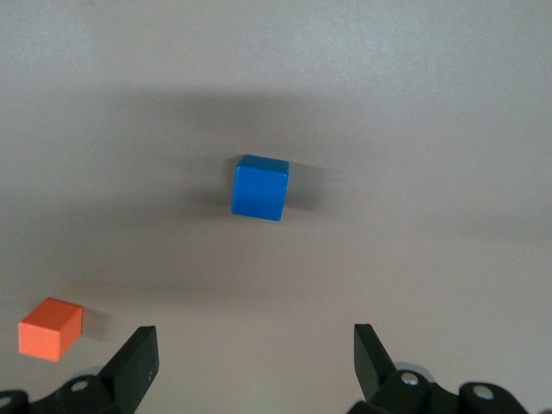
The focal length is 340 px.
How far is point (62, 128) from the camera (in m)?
0.358
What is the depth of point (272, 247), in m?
0.398
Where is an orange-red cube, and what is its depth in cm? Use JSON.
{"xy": [51, 328], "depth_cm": 40.5}
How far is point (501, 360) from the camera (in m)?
0.441
